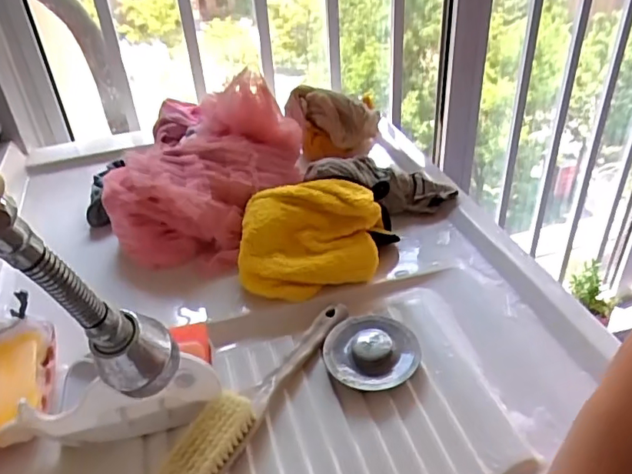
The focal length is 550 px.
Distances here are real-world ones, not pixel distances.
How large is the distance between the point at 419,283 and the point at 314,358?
146mm

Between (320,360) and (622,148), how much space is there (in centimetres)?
123.8

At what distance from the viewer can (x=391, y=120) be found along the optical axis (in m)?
0.96

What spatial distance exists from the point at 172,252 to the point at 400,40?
0.57 meters

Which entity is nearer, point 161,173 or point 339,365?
point 339,365

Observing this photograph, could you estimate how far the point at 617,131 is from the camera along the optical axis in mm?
1378

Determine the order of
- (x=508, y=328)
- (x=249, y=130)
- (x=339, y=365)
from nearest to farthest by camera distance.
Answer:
1. (x=339, y=365)
2. (x=508, y=328)
3. (x=249, y=130)

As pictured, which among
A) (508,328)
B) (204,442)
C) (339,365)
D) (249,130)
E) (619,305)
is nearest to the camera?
(204,442)

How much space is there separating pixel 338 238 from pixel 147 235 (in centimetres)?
21.3

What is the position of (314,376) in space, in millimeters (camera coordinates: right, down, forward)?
(-1, 123, 479)

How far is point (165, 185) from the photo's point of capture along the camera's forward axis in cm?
57.2

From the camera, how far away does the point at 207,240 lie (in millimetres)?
607

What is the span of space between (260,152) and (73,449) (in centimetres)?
36.0

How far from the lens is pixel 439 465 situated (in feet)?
1.34

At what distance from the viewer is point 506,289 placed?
1.770 ft

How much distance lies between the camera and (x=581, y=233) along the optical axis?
5.107ft

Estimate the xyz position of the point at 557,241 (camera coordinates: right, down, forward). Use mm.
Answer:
(700, 12, 1578)

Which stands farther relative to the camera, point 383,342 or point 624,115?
point 624,115

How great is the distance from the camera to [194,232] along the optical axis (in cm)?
59.8

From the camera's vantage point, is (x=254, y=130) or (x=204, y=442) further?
(x=254, y=130)

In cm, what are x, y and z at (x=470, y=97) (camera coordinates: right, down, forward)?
(30.8, -27.9, 108.8)

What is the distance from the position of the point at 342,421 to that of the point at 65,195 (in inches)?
20.15

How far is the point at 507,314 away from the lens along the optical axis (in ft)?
1.71
